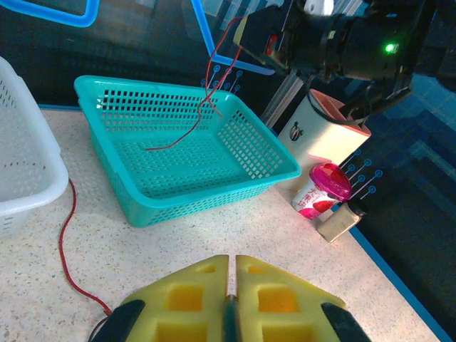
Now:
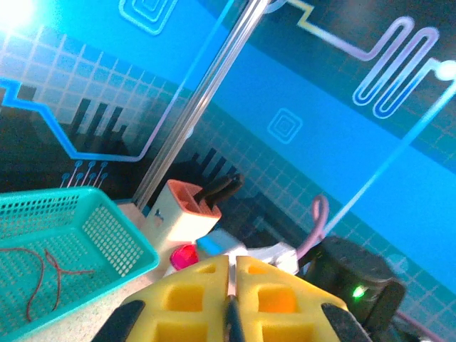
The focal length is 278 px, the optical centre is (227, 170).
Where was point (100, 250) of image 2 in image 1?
[236, 157]
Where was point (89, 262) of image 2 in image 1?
[226, 167]
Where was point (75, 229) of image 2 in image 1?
[212, 135]
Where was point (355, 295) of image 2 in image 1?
out of view
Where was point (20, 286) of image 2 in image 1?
[171, 173]
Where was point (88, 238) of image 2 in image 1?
[224, 145]
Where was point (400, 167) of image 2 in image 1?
out of view
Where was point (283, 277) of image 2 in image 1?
on the gripper
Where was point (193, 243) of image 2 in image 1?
[333, 162]
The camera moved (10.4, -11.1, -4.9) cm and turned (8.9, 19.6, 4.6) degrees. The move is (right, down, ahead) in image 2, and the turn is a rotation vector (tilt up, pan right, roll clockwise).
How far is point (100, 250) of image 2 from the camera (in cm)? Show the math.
In image 1: (236, 157)
Lens distortion: small
Without the rotation = (236, 157) rotated by (-8.9, -19.6, -4.6) degrees = (138, 204)
Parallax in y = 204 - 250 = -46 px
Pixels from centre = 204 - 170 = 34 px
Depth = (focal length * move down - pixels from centre * move ahead) / parallax = (278 * (-11.1) - 34 * (-4.9)) / (-46) = (-3085.8 - (-166.6)) / (-46) = -2919.2 / (-46) = 63.5 cm
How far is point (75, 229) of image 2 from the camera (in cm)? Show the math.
In image 1: (212, 135)
Lens distortion: small
Without the rotation = (212, 135) rotated by (-8.9, -19.6, -4.6) degrees = (110, 183)
Parallax in y = 183 - 229 = -46 px
Pixels from centre = 183 - 170 = 13 px
Depth = (focal length * move down - pixels from centre * move ahead) / parallax = (278 * (-11.1) - 13 * (-4.9)) / (-46) = (-3085.8 - (-63.7)) / (-46) = -3022.1 / (-46) = 65.7 cm
